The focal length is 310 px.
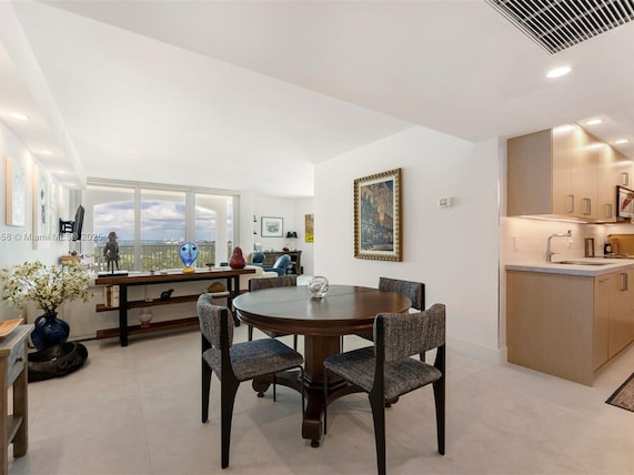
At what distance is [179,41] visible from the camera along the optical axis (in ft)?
5.18

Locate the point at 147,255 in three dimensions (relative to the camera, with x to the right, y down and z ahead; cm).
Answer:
(-403, 44, 737)

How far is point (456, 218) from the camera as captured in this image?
125 inches

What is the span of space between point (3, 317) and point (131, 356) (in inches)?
42.6

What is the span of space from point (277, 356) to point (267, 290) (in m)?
0.78

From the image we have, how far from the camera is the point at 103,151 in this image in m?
4.58

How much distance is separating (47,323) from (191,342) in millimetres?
1318

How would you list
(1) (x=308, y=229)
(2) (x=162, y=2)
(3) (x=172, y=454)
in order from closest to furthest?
(2) (x=162, y=2), (3) (x=172, y=454), (1) (x=308, y=229)

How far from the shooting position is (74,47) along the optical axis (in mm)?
2070

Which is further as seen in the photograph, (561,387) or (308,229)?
(308,229)

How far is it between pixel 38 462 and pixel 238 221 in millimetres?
7093

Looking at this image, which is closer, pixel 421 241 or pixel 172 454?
pixel 172 454

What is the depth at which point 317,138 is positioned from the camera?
12.8 feet

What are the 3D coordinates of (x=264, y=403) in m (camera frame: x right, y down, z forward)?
(-0.37, 1.18, 2.22)

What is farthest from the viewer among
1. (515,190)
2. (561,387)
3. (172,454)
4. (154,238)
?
(154,238)

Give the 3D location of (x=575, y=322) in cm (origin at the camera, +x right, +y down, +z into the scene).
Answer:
(211, 69, 256)

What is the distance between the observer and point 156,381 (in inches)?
100

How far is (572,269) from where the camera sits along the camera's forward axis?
2.59m

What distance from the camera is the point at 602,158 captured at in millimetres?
3633

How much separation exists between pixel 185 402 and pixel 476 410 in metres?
2.01

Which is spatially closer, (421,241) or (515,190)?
(515,190)

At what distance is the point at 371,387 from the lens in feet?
4.93

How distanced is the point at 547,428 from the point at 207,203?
795 cm
